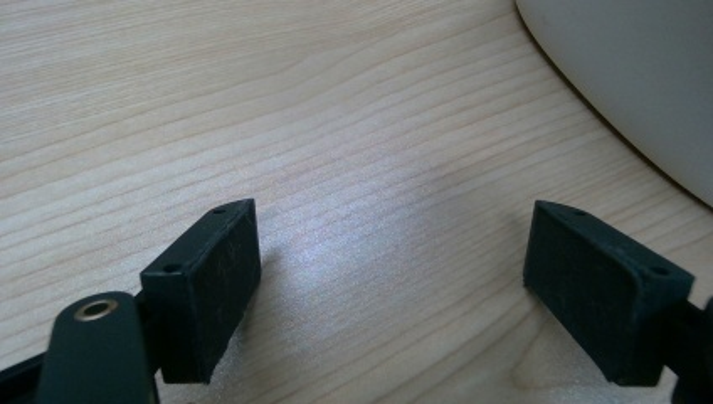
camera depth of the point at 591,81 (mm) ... 127
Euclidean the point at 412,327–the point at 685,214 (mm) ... 93
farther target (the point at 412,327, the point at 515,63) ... point at 515,63
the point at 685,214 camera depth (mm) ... 112
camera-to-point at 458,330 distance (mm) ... 96
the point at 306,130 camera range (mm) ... 128
